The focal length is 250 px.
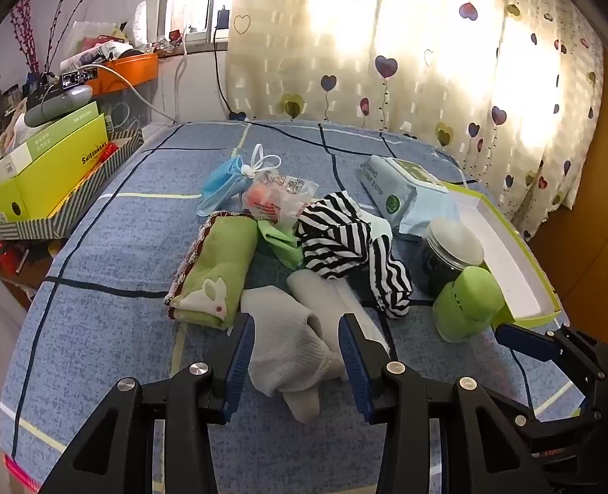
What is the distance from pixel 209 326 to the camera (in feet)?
0.546

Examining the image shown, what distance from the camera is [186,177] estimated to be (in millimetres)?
332

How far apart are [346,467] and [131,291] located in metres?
0.227

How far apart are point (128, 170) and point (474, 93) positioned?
867mm

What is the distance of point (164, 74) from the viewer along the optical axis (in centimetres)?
49.5

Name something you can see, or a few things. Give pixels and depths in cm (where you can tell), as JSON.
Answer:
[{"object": "cluttered side table", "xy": [29, 263]}, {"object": "blue bedspread", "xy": [104, 330], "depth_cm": 15.4}, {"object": "black-and-white striped cloth", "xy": [345, 236], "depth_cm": 20.2}, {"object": "blue face mask", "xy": [223, 179], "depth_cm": 24.2}, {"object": "green rabbit towel", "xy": [214, 265], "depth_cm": 18.9}, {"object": "white rolled cloth", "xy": [320, 293], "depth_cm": 19.9}]

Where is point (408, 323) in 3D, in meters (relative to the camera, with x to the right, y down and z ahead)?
(0.098, 0.070, 0.211)

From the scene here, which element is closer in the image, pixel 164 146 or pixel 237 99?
pixel 164 146

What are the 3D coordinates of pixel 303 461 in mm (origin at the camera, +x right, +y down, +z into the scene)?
(2, 138, 118)

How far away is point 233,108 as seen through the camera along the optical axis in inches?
22.43

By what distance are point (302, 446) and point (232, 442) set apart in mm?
46

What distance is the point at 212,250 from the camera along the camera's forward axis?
196 mm

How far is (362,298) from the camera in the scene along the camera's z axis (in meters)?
0.225

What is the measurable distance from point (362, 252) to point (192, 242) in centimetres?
16.9

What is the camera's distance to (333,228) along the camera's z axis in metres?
0.203

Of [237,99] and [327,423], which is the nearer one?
[327,423]

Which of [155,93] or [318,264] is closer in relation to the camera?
[318,264]

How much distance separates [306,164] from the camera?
0.407 m
